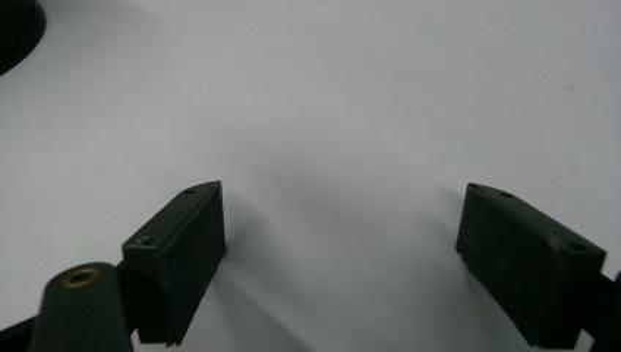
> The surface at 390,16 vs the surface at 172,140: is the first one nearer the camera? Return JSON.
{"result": false}
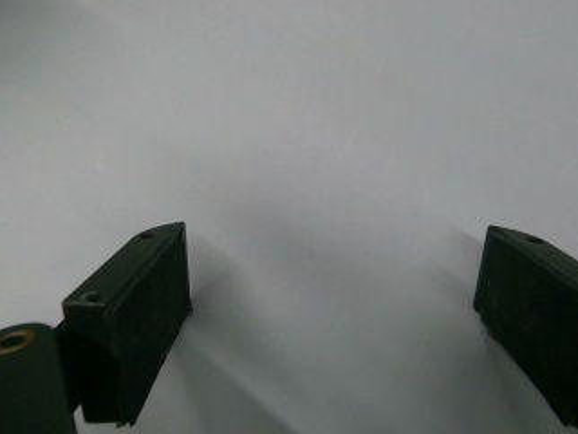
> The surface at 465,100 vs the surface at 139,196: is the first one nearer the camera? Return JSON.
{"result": false}
